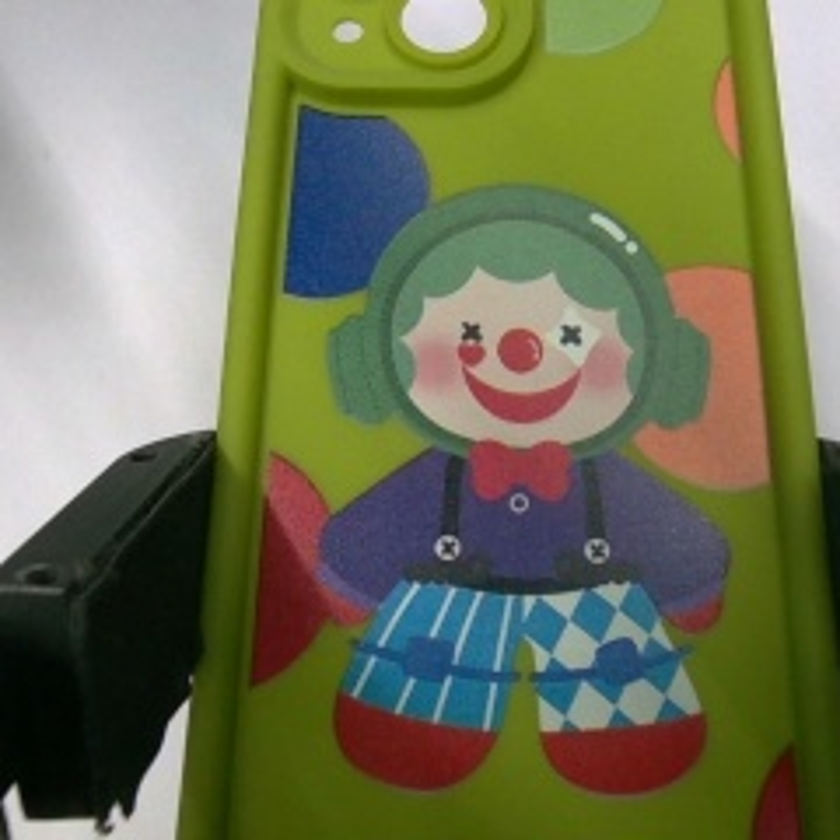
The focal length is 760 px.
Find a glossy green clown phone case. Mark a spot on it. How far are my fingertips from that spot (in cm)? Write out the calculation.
Where the fingertips would meet: at (493, 464), depth: about 11.2 cm
Glossy green clown phone case: at (519, 656), depth: about 7.8 cm
Ahead = object depth - fingertip depth = 7.8 - 11.2 = -3.4 cm
Right of the fingertips: about 0.0 cm
Down from the fingertips: about 1.8 cm
Distance = sqrt(ahead^2 + right^2 + down^2) = sqrt((-3.4)^2 + 0.0^2 + 1.8^2) = 3.8 cm
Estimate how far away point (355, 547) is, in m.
0.08
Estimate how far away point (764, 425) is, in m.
0.08
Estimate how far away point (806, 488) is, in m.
0.08
